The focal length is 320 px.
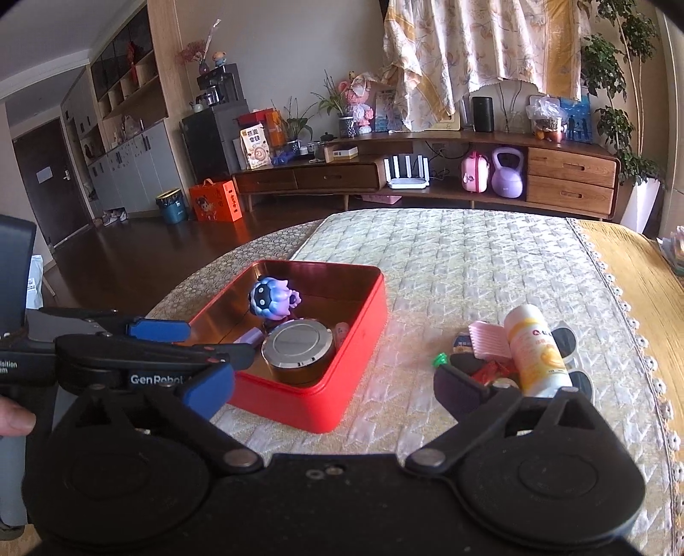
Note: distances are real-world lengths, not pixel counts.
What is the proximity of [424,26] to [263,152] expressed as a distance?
1440 millimetres

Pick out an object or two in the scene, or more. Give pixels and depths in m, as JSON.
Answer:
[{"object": "blue figurine", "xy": [274, 300], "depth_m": 0.365}, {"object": "pink comb", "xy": [487, 343], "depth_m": 0.285}, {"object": "round silver-lidded tin", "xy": [296, 344], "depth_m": 0.316}, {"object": "red tin box", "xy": [324, 409], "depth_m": 0.244}, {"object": "white-yellow bottle", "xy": [538, 350], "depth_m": 0.234}]

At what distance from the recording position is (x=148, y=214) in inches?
122.61

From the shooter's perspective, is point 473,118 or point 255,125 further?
point 255,125

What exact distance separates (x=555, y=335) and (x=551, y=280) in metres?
0.136

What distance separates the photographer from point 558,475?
0.140 feet

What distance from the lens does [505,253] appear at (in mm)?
446

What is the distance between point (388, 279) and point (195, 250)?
1873 millimetres

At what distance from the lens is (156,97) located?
230.2 cm

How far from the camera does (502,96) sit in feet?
4.551

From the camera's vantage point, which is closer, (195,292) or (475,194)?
(195,292)

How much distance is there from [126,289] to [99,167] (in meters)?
2.932

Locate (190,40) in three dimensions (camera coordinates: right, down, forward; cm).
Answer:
(-129.4, -223.0, 194.4)

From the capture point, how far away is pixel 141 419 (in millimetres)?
72

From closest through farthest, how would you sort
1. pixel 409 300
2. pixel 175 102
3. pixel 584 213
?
pixel 409 300
pixel 584 213
pixel 175 102

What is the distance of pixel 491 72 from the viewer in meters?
1.241

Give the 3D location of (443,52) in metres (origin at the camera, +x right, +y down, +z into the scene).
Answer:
(0.586, -1.293, 1.291)

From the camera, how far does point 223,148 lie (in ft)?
6.912
